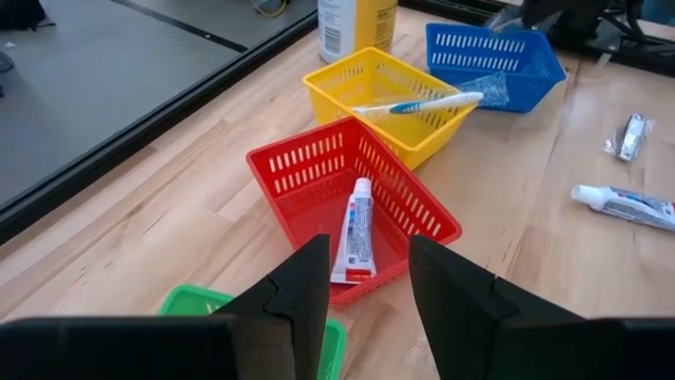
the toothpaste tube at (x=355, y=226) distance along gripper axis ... 6 inches
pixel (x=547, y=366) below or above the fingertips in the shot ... below
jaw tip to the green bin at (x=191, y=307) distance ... 6 inches
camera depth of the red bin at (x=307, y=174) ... 13 inches
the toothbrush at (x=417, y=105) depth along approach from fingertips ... 10 inches
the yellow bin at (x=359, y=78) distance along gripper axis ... 13 inches
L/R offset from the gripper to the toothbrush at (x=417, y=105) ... right by 3 inches
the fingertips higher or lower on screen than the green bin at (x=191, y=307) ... higher
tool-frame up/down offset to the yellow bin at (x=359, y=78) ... up by 2 inches
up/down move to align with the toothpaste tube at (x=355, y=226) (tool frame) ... down by 3 inches
